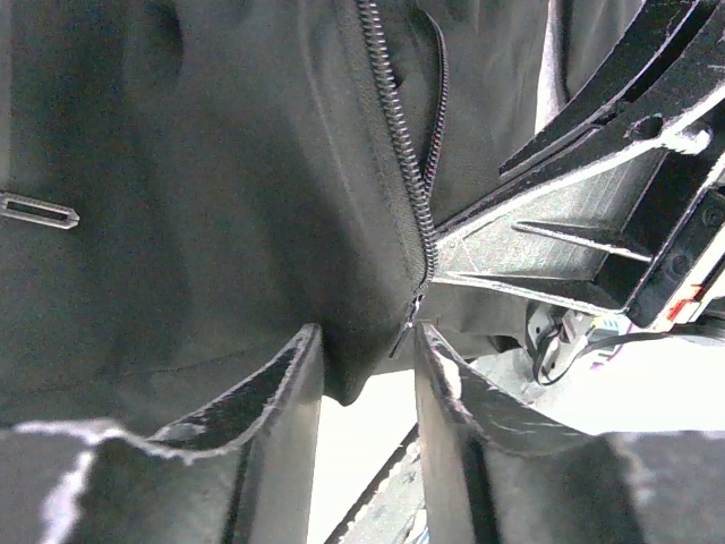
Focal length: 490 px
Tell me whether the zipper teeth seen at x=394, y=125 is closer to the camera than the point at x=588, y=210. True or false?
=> True
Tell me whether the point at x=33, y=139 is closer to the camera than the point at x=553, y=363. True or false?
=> True
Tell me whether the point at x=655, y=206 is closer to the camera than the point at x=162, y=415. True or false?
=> True
